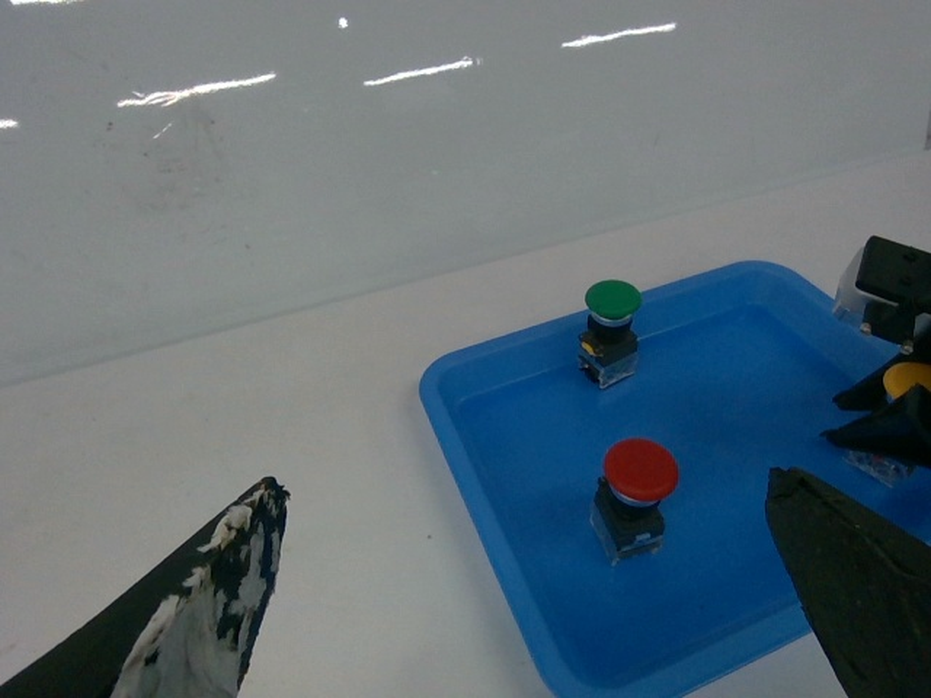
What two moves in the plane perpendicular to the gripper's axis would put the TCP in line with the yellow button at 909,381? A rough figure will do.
Shift 23 cm to the right and 10 cm down.
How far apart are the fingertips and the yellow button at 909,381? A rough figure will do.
I estimate 32 cm.
